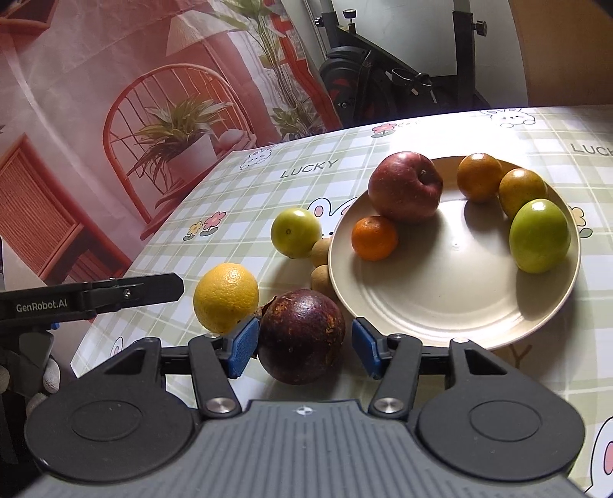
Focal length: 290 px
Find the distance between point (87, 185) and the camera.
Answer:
~54.0 cm
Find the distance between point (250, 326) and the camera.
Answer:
~12.3 cm
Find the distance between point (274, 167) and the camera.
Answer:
~46.8 cm
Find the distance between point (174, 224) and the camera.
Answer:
~49.8 cm
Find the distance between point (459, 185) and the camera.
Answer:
~21.9 cm
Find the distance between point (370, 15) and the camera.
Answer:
~97.7 cm
